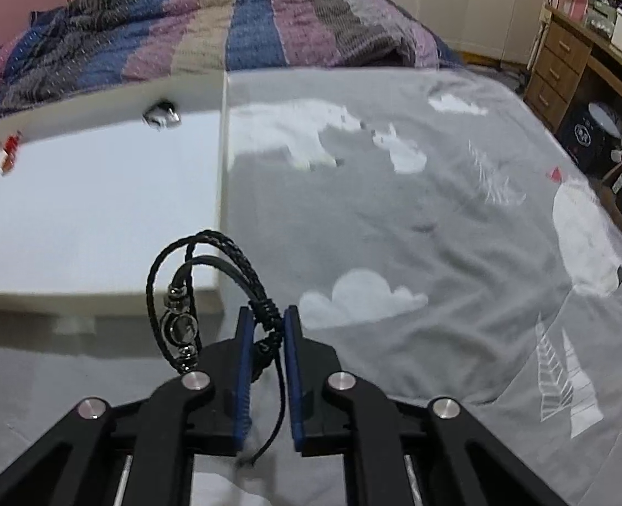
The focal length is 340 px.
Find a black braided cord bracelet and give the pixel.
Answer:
[205, 284]

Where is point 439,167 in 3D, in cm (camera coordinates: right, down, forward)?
(11.5, -7.2, 27.9)

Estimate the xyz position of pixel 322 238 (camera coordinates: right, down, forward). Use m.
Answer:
(0.008, -0.010, 0.235)

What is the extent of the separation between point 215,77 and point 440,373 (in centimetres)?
32.0

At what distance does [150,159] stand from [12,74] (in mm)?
1427

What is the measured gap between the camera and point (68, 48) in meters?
0.953

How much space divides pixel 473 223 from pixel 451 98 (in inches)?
7.58

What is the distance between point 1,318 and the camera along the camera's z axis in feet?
0.571

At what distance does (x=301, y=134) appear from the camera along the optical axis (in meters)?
0.293

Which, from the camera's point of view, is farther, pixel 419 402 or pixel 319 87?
pixel 319 87

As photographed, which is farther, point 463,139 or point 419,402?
point 463,139

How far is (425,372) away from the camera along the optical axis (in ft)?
0.613

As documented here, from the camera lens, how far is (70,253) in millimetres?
213

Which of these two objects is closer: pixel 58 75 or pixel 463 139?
pixel 463 139

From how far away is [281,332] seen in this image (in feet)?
0.406

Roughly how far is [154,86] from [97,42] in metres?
1.151

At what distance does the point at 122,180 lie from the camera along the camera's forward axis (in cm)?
25.6

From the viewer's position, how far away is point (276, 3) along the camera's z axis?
1.111 metres
